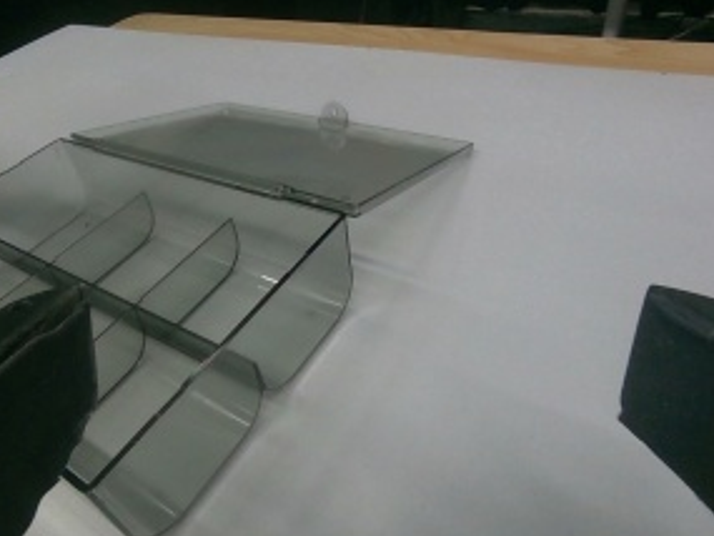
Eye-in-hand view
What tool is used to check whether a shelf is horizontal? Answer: A spirit level
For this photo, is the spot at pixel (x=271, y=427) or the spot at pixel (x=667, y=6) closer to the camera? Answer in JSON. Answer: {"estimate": "spot at pixel (x=271, y=427)"}
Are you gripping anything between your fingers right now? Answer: No, my fingers are wide apart and nothing is gripped between them.
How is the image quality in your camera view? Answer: The image is somewhat dim, soft and grainy, but the main shapes are still clear.
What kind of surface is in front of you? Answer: It is a flat, plain white surface with a light wooden edge behind it.
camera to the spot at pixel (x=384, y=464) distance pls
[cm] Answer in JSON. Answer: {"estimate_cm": 17.4}
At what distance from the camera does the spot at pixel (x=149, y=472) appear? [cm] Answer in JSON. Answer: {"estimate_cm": 15.6}
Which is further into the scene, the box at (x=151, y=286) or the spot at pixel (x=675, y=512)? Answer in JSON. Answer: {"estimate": "box at (x=151, y=286)"}
